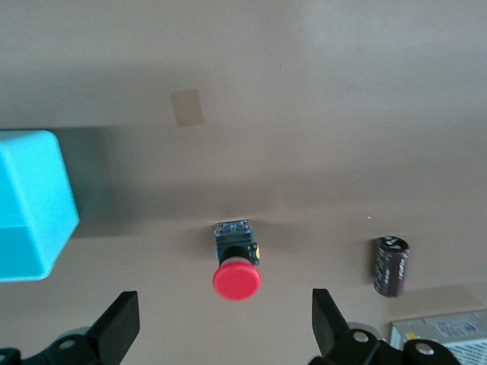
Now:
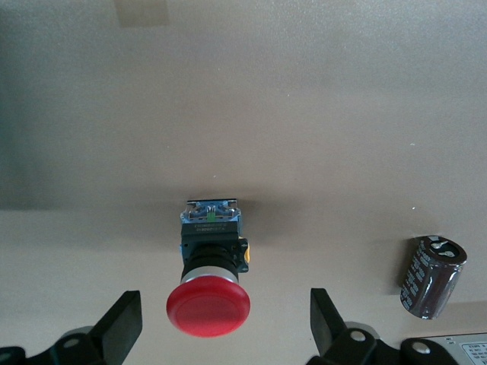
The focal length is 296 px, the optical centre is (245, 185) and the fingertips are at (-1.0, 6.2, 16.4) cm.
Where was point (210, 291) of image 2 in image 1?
[236, 268]
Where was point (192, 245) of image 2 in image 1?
[223, 249]
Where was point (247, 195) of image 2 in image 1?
[255, 217]
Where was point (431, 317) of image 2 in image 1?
[396, 296]
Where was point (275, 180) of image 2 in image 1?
[272, 206]
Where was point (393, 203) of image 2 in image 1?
[354, 215]
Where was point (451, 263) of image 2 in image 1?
[398, 252]
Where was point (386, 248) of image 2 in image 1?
[356, 248]
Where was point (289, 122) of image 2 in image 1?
[277, 169]
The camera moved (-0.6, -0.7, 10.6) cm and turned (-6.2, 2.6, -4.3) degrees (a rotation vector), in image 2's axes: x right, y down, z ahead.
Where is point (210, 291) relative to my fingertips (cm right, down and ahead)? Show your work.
Same point in image 1: (236, 268)
Lens distortion: small
With the camera's turn undone = (236, 268) rotated by (6.2, -2.6, 4.3) degrees = (218, 233)
Parallax in y = 233 - 291 = -58 px
Pixels from centre = 233 - 185 = 48 px
Depth = (focal length × move down - pixels from centre × move ahead) / parallax = (296 × (-0.7) - 48 × 10.6) / (-58) = (-207.2 - 508.8) / (-58) = -716 / (-58) = 12.3 cm
Right of the camera = (x - centre x) × depth / focal length = (210 - 245) × 12.3 / 296 = -1.5 cm
Down from the camera = (y - centre y) × depth / focal length = (291 - 185) × 12.3 / 296 = 4.4 cm
Offset = (right, down, depth) - fingertips = (-1.5, 4.4, 12.3) - (-1.0, 6.2, 16.4) = (-0.5, -1.8, -4.1) cm
Is that point where the fingertips would close? no
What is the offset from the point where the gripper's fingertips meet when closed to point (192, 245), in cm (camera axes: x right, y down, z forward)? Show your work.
Same point in image 1: (223, 249)
Lens distortion: small
With the camera's turn undone = (223, 249) rotated by (6.2, -2.6, 4.3) degrees = (206, 214)
Parallax in y = 214 - 245 = -31 px
Pixels from centre = 214 - 185 = 29 px
Depth = (focal length × move down - pixels from centre × move ahead) / parallax = (296 × (-0.7) - 29 × 10.6) / (-31) = (-207.2 - 307.4) / (-31) = -514.6 / (-31) = 16.6 cm
Right of the camera = (x - centre x) × depth / focal length = (192 - 245) × 16.6 / 296 = -3.0 cm
Down from the camera = (y - centre y) × depth / focal length = (245 - 185) × 16.6 / 296 = 3.4 cm
Offset = (right, down, depth) - fingertips = (-3.0, 3.4, 16.6) - (-1.0, 6.2, 16.4) = (-2.0, -2.8, 0.2) cm
Is that point where the fingertips would close? no
